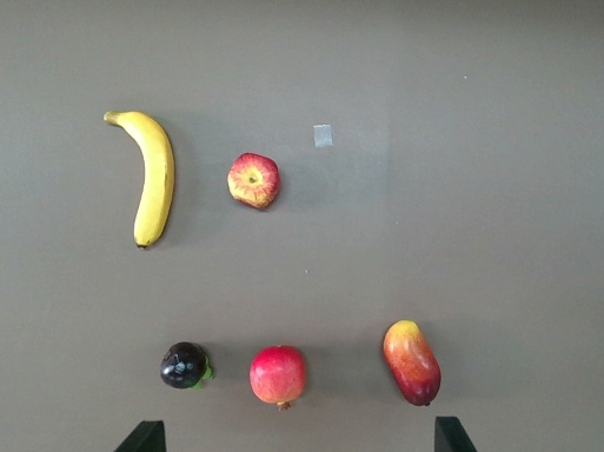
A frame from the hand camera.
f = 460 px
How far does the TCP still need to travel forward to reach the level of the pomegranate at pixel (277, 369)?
42.8 centimeters

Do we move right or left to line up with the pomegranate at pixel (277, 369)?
left

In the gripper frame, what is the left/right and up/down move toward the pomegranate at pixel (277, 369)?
6.3 centimeters to the left and 12.3 centimeters down

